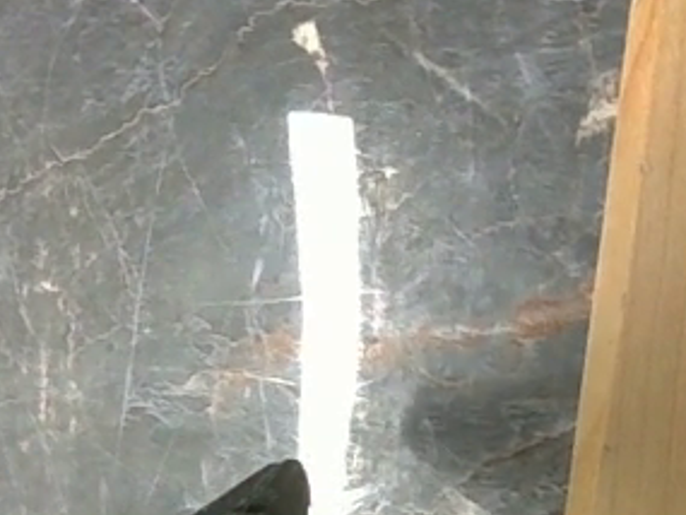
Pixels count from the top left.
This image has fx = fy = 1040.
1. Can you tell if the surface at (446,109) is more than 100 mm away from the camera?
yes
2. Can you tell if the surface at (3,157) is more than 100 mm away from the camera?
yes
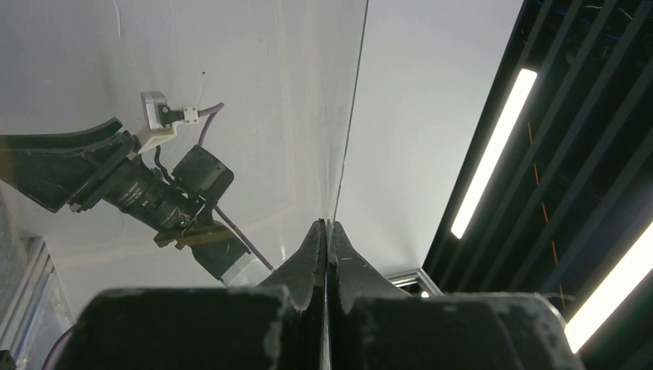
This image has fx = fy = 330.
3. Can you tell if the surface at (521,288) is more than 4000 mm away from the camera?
no
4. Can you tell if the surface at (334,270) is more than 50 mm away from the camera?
yes
